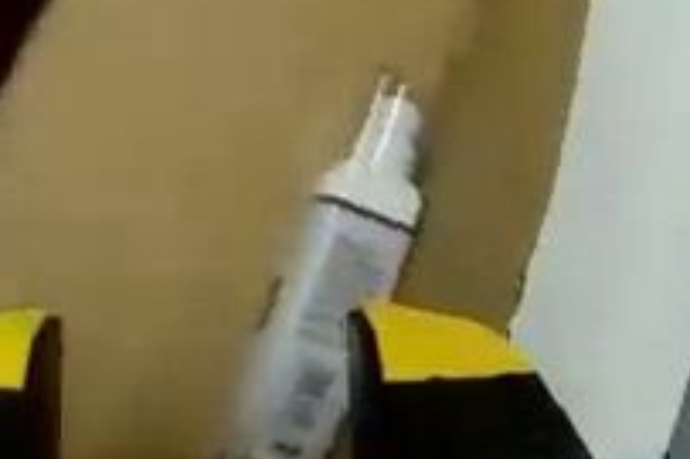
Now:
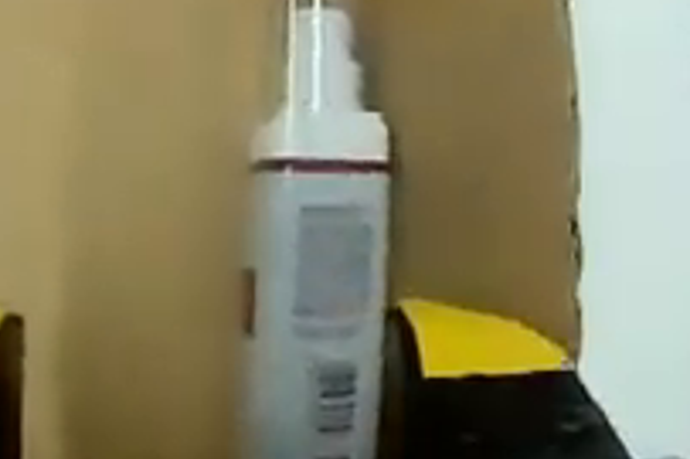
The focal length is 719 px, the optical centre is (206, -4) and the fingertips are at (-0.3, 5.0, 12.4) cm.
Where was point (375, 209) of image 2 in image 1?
[392, 259]
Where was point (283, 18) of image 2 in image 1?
[371, 96]
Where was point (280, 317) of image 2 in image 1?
[291, 319]
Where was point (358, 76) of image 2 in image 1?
[412, 160]
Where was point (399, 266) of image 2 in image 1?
[396, 300]
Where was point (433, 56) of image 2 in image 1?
[473, 151]
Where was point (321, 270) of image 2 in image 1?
[335, 289]
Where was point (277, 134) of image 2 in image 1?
[337, 178]
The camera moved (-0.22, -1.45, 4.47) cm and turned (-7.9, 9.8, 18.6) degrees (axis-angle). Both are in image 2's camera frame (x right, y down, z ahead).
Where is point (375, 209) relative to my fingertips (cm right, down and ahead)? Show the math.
In image 1: (392, 259)
Lens distortion: significant, but it mostly cancels in the depth
Without the rotation = (392, 259) rotated by (7.9, -9.8, -18.6) degrees = (316, 98)
Parallax in y = 98 - 209 = -111 px
Pixels from centre = 98 - (-4) = 102 px
Depth = (focal length · move down - pixels from centre · move ahead) / parallax = (719 · (-1.45) - 102 · 4.47) / (-111) = (-1042.55 - 455.94) / (-111) = -1498.49 / (-111) = 13.5 cm
Right of the camera ≈ 3.4 cm
Down from the camera ≈ 4.2 cm
Offset = (right, down, depth) - fingertips = (3.4, 4.2, 13.5) - (-0.3, 5.0, 12.4) = (3.7, -0.8, 1.1) cm
Between the fingers? maybe
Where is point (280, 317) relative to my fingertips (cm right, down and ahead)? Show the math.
In image 1: (291, 319)
Lens distortion: significant, but it mostly cancels in the depth
Without the rotation = (291, 319) rotated by (7.9, -9.8, -18.6) degrees = (245, 182)
Parallax in y = 182 - 317 = -135 px
Pixels from centre = 182 - (-4) = 186 px
Depth = (focal length · move down - pixels from centre · move ahead) / parallax = (719 · (-1.45) - 186 · 4.47) / (-135) = (-1042.55 - 831.42) / (-135) = -1873.97 / (-135) = 13.9 cm
Right of the camera ≈ 1.6 cm
Down from the camera ≈ 6.7 cm
Offset = (right, down, depth) - fingertips = (1.6, 6.7, 13.9) - (-0.3, 5.0, 12.4) = (1.9, 1.7, 1.5) cm
Between the fingers? maybe
